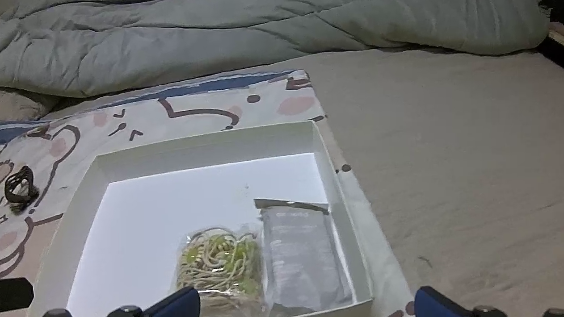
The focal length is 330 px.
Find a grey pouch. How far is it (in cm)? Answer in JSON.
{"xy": [306, 277], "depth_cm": 28.6}
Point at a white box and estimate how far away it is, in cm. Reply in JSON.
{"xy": [113, 252], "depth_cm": 33.3}
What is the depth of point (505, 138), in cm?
49.8
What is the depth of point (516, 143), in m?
0.488
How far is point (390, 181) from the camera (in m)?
0.430
